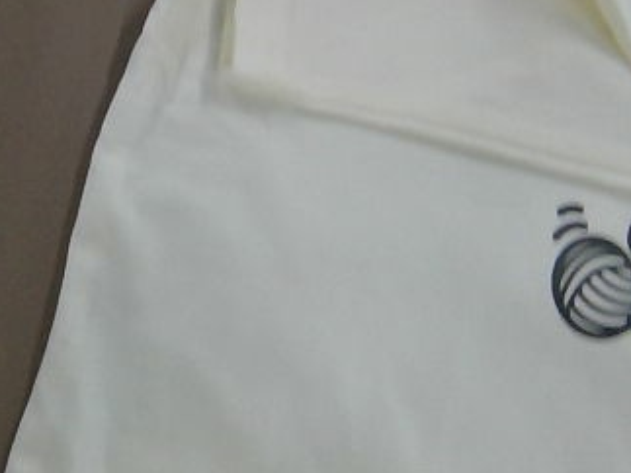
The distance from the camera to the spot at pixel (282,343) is 27.6 centimeters.
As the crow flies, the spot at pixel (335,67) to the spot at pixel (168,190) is 6.6 centimeters.
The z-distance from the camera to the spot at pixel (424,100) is 29.6 centimeters.
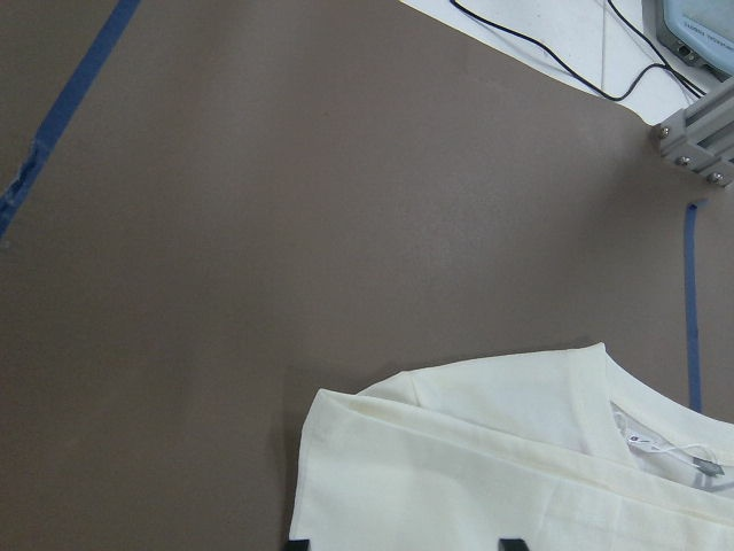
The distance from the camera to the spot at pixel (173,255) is 25.3 centimeters.
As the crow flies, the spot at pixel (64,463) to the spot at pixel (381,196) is 20.0 centimeters.
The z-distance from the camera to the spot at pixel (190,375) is 23.7 centimeters.
